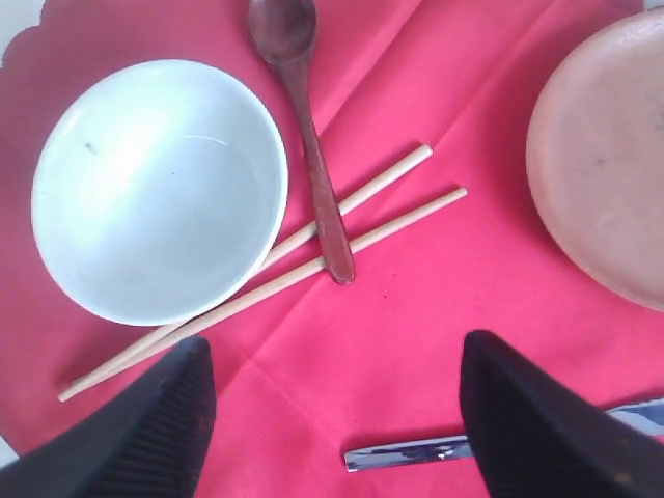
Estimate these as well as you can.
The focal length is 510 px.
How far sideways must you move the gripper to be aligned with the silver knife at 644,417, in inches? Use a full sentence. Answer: For the fingers to line up with the silver knife at 644,417, the hand should shift 5.7 in right.
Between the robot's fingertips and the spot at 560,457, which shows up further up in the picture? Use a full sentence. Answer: The robot's fingertips are further up in the picture.
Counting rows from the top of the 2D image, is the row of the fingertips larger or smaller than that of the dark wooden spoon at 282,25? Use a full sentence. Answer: The row number is larger for the fingertips.
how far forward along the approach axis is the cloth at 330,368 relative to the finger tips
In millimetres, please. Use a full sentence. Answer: The fingertips would come level with the cloth at 330,368 after a forward move of 125 mm.
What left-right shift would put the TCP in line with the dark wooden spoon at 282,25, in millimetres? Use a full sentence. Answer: In the left-right direction, the dark wooden spoon at 282,25 is displaced from the claw by 27 mm left.
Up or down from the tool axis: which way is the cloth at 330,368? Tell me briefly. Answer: Move the gripper down.
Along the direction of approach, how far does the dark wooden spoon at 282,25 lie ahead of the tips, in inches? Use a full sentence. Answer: Depth-wise, along the approach, the dark wooden spoon at 282,25 lies in front of the fingers by 8.7 in.
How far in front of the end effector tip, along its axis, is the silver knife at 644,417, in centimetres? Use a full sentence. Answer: The gripper's remaining advance to be level with the silver knife at 644,417 is 9.1 cm.
